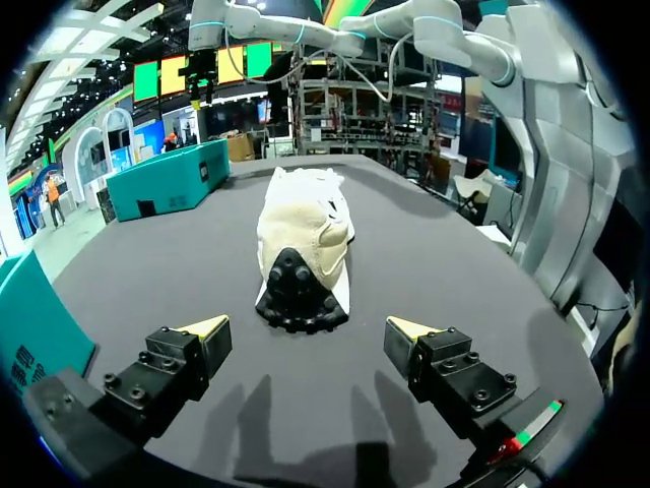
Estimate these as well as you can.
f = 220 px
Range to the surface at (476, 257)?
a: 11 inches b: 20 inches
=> a
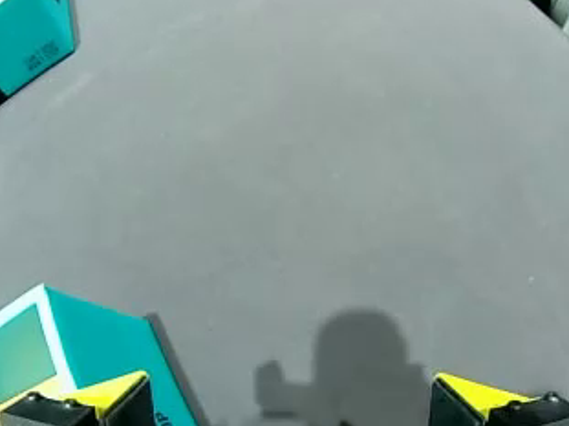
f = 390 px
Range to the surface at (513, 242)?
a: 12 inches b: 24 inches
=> a
